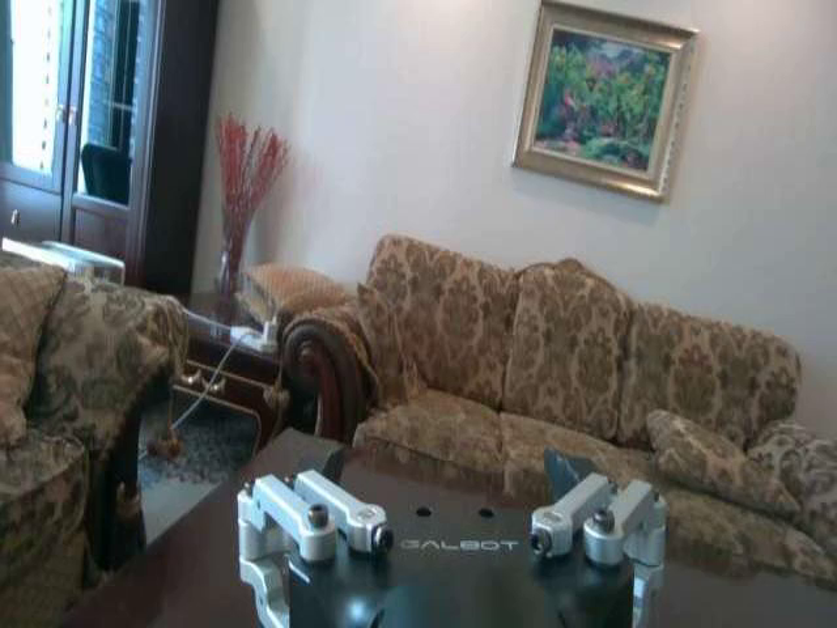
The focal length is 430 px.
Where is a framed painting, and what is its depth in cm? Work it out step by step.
Position in the image: (608, 72)
Edges: (527, 85), (682, 115)
Apparent span = sqrt((682 - 527)^2 + (115 - 85)^2) = 158 px
Real span ≈ 78.8 cm
Depth = focal length * real span / apparent span = 430 * 78.8 / 158 = 214.5 cm
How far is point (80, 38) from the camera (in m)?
2.168
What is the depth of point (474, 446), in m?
1.479
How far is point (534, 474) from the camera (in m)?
1.408
